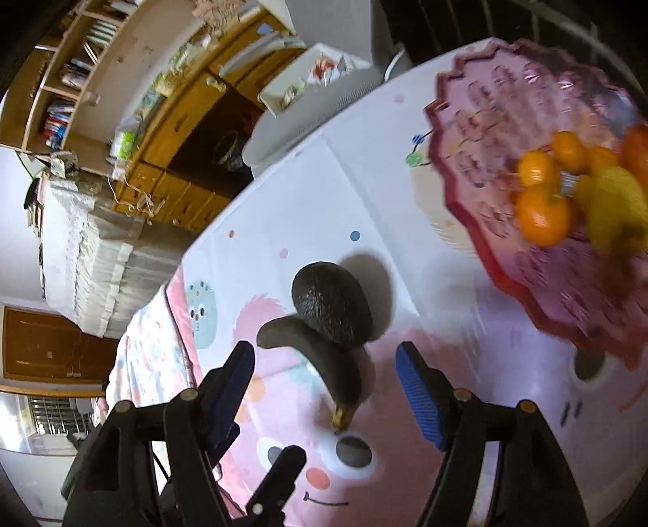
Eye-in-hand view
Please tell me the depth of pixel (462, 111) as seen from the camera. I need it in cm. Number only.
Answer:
14.3
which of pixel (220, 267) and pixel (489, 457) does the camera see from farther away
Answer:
pixel (220, 267)
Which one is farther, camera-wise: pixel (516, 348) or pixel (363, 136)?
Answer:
pixel (363, 136)
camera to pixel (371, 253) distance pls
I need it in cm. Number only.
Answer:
22.9
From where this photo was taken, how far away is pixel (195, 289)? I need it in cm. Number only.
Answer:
38.4
